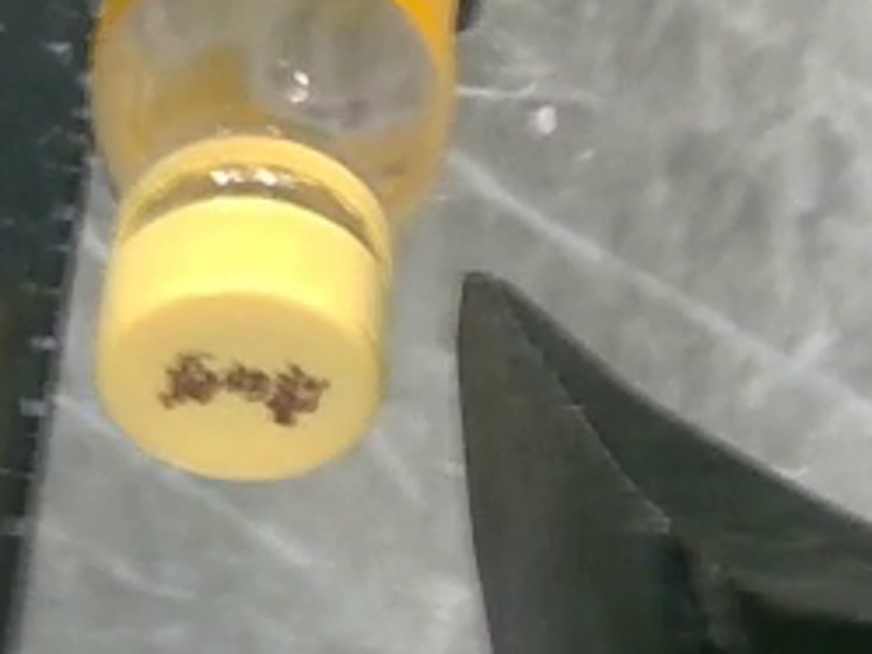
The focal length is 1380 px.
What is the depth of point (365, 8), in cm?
17.4
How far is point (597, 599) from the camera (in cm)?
8.2
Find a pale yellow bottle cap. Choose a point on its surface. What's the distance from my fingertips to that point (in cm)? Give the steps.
Where the fingertips would meet: pixel (224, 308), depth ≈ 14.9 cm
Pale yellow bottle cap: pixel (243, 302), depth ≈ 13.3 cm
Ahead = object depth - fingertip depth = 13.3 - 14.9 = -1.6 cm
Right of the fingertips ≈ 0.2 cm
Down from the fingertips ≈ -0.3 cm
Distance = sqrt(ahead^2 + right^2 + down^2) = sqrt((-1.6)^2 + 0.2^2 + (-0.3)^2) = 1.6 cm
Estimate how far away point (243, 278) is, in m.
0.134
